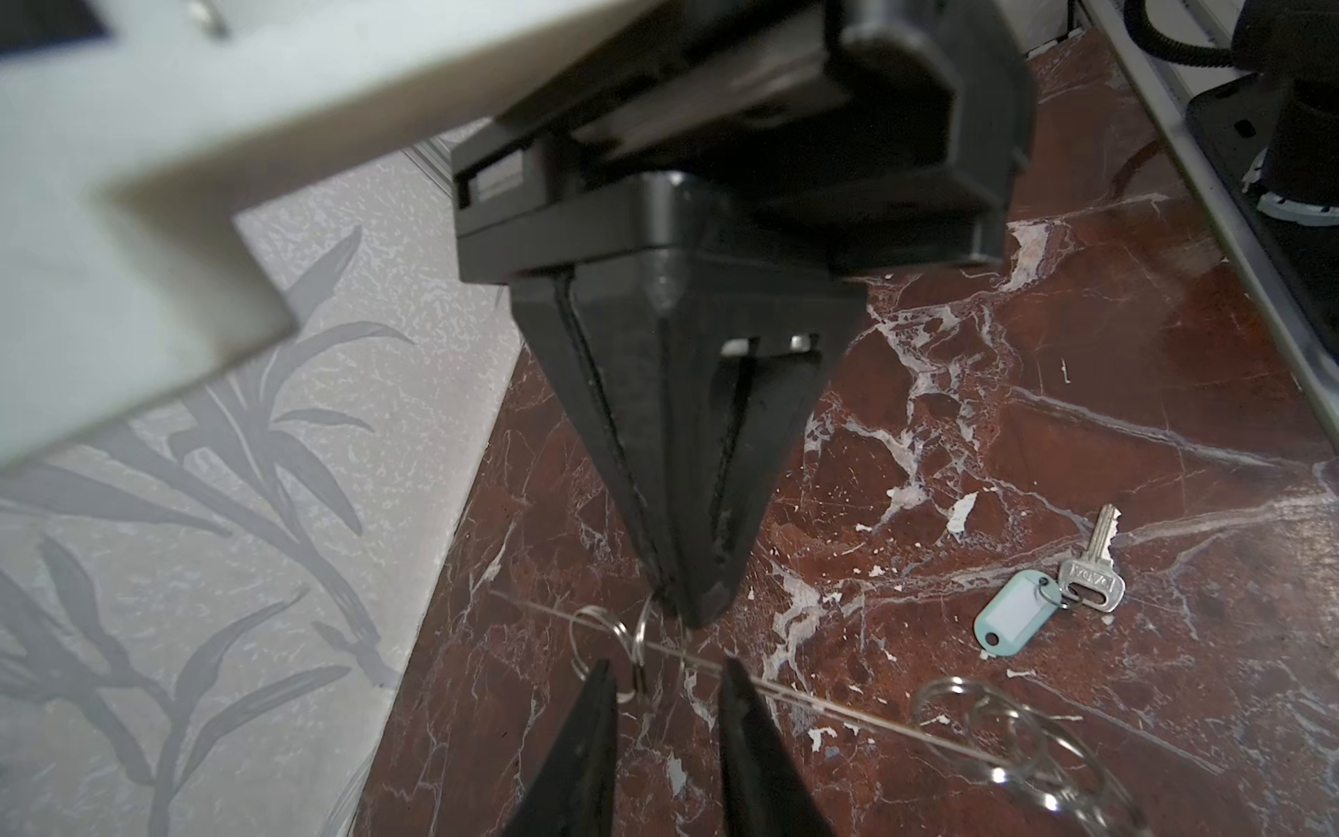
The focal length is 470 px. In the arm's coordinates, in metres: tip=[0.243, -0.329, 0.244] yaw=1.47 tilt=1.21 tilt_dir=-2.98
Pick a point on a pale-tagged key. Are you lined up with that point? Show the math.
Pale-tagged key: pixel (1043, 593)
Going straight down, the gripper lands at: (919, 761)
Gap right in the image ~ 0.084 m
Gap up in the image ~ 0.064 m
Image right, in the arm's axes = (cos(yaw), sin(yaw)) = (cos(1.47), sin(1.47)) = (0.101, 0.995)
Image up, in the arm's axes = (-sin(yaw), cos(yaw)) = (-0.995, 0.101)
Move = gap right * image right + gap up * image up = 0.084 * (0.101, 0.995) + 0.064 * (-0.995, 0.101) = (-0.055, 0.090) m
Goal = tip + move = (0.243, -0.329) + (-0.055, 0.090) = (0.188, -0.239) m
Length of the move = sqrt((-0.055)**2 + 0.090**2) = 0.105 m
Lined up (within 0.02 m)? 0.105 >= 0.02, so no
